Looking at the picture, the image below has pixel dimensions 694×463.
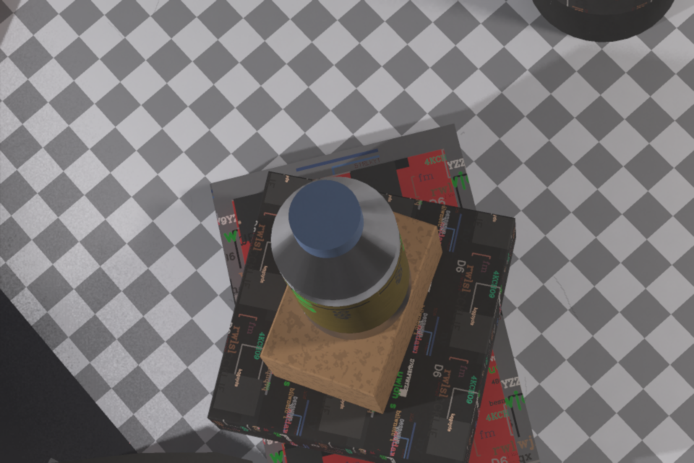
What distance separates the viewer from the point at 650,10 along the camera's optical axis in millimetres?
949

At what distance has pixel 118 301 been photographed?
966mm

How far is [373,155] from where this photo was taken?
3.125 feet

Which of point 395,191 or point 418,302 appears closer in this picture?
point 418,302

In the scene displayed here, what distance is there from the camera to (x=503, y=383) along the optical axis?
911mm

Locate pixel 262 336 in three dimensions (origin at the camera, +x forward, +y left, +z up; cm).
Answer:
(88.0, 4.3, -5.3)

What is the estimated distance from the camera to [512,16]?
38.82 inches

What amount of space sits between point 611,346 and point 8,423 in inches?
13.01

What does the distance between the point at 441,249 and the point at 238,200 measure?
12.8 cm

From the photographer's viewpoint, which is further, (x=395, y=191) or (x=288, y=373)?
(x=395, y=191)

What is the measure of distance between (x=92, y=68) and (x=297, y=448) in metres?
0.261

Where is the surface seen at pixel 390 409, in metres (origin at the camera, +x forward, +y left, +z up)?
(0.863, -0.022, -0.088)

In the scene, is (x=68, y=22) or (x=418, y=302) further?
(x=68, y=22)

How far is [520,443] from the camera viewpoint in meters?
0.902

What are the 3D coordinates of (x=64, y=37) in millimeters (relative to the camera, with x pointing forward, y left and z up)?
(1012, 164, 112)

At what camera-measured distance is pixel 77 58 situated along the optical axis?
3.306 feet

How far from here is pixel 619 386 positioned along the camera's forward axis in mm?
924

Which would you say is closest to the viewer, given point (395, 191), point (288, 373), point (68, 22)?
point (288, 373)

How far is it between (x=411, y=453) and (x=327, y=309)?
0.127 meters

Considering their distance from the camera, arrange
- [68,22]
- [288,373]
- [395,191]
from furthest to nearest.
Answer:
[68,22] > [395,191] > [288,373]

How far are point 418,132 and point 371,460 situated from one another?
185 mm

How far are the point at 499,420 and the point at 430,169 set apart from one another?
14.0 cm

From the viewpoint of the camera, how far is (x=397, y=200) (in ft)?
2.924
